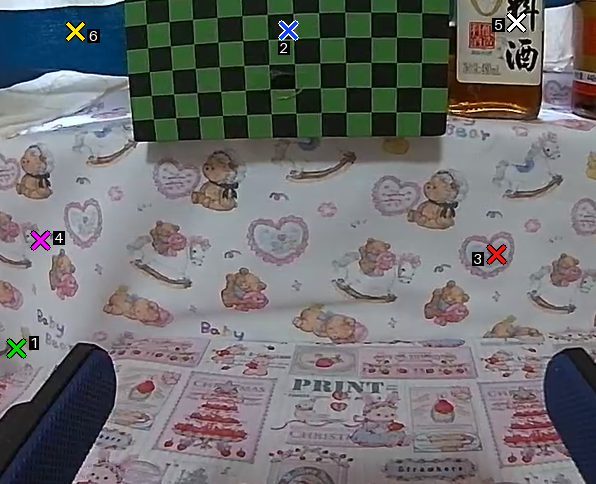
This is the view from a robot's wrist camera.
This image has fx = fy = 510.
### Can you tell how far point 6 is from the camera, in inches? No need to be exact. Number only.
12

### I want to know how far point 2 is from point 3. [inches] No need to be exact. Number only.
7

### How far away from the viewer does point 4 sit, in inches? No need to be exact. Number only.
13

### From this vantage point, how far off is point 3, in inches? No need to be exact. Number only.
12

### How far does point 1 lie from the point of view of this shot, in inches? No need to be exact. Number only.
14

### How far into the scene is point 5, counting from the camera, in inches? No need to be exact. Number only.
11

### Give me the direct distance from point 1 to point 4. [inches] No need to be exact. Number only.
4

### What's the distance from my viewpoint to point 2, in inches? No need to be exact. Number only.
10

